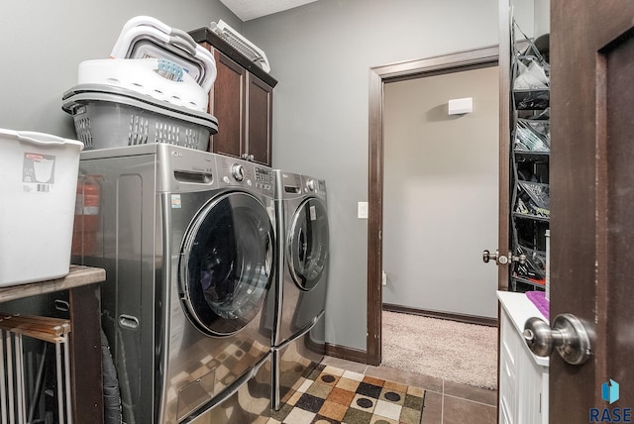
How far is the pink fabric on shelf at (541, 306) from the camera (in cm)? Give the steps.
Endpoints: (525, 292), (549, 319)
Actual size ≈ 13.0 cm
Apparent size = √((549 − 525)² + (319 − 292)²) = 36 px
Focal length ≈ 300 px
Depth = focal length × actual size ÷ apparent size = 300 × 13.0 ÷ 36 = 108.3 cm
